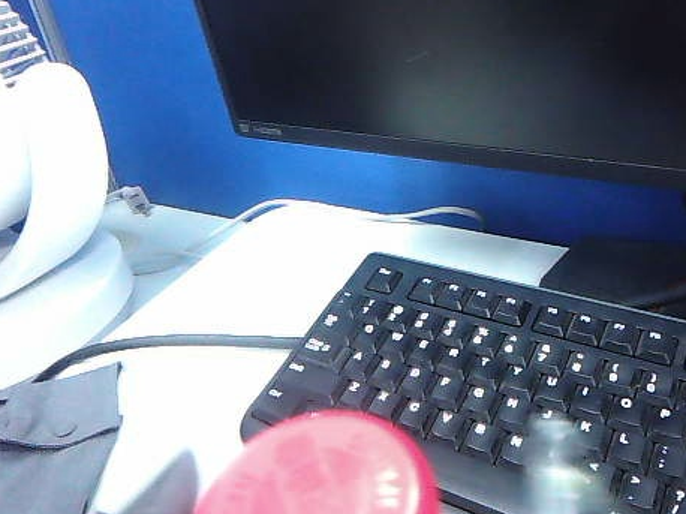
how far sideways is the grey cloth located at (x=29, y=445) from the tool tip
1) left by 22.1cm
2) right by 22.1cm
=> 1
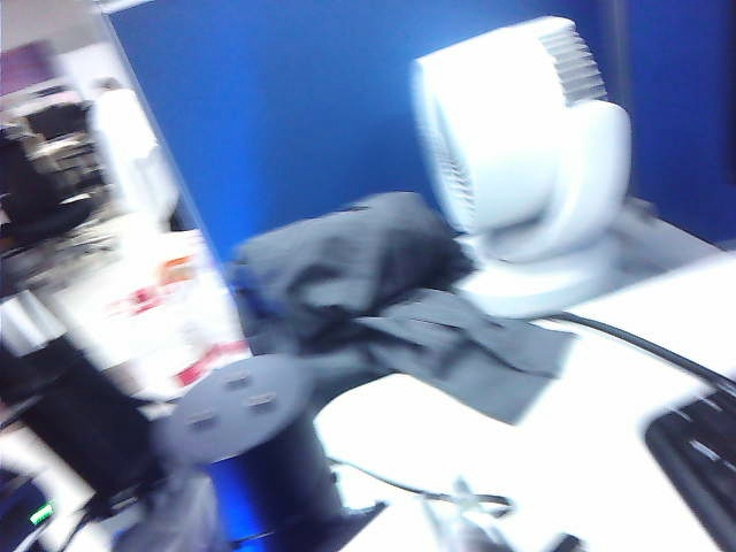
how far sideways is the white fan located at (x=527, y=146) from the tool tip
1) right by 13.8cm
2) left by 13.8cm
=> 1
